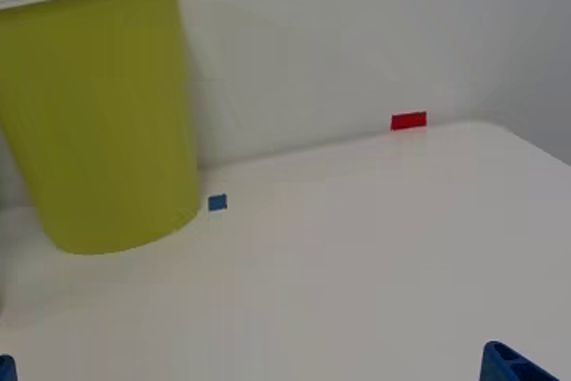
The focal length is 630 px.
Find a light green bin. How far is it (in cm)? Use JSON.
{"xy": [99, 117], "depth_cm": 52.2}
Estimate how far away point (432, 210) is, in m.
0.552
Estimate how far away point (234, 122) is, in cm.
72.6
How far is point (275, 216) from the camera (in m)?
0.592
